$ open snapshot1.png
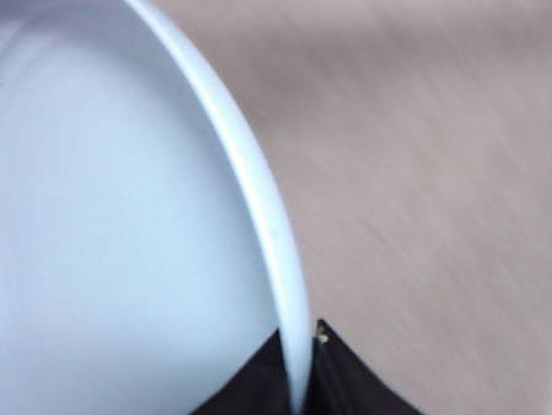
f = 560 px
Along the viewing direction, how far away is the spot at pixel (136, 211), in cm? 16.4 centimetres
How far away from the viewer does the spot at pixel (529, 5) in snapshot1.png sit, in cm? 49.0 centimetres
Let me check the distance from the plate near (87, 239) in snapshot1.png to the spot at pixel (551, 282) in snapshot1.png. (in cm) 28.4 centimetres
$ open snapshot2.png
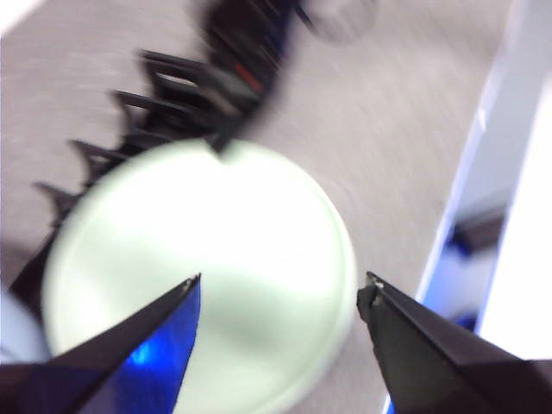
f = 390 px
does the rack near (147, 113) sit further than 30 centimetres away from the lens yes
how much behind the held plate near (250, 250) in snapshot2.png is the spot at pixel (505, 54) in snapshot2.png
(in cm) 18.0 centimetres
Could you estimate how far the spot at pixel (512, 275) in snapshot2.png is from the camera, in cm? 33.5 centimetres
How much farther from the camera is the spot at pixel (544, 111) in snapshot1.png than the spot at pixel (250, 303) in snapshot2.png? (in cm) 14.5 centimetres
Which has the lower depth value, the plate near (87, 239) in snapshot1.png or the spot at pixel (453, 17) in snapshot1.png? the plate near (87, 239) in snapshot1.png
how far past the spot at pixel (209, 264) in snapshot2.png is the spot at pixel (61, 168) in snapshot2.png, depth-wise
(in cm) 20.8 centimetres
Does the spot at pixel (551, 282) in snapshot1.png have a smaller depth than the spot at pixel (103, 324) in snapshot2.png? no
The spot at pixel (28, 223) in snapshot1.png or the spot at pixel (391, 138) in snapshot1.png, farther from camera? the spot at pixel (391, 138) in snapshot1.png
